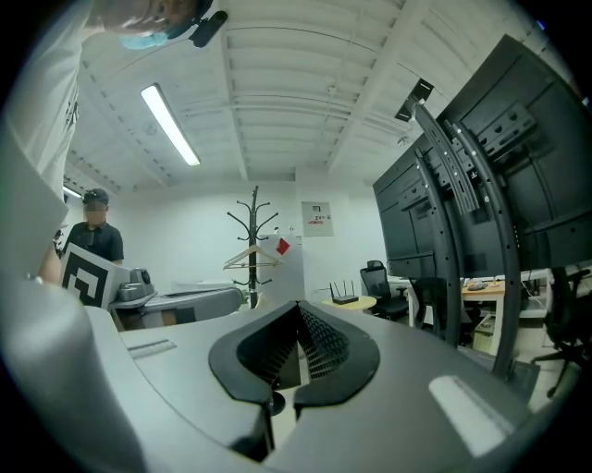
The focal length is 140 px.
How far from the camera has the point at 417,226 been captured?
572 mm

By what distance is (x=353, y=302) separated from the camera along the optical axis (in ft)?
4.219

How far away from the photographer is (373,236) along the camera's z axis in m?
2.270

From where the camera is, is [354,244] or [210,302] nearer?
[210,302]

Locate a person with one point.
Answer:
[93,236]

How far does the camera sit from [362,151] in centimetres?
199.0

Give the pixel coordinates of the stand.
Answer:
(467, 195)

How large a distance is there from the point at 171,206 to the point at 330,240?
115.97 inches

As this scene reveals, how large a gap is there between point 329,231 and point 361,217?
2.368ft

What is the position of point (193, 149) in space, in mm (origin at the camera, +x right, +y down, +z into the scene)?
(-1283, -1088, 1339)

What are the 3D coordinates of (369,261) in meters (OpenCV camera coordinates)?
(1.166, 0.414, 2.060)

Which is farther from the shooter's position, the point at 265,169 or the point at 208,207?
the point at 265,169

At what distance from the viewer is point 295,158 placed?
2.176 m

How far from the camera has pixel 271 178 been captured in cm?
241.2

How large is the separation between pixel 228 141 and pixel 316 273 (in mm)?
2319

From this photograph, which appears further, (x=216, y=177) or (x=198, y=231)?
(x=216, y=177)

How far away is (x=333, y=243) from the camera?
2.067 meters

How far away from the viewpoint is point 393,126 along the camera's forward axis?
56.43 inches

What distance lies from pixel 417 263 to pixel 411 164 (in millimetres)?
513
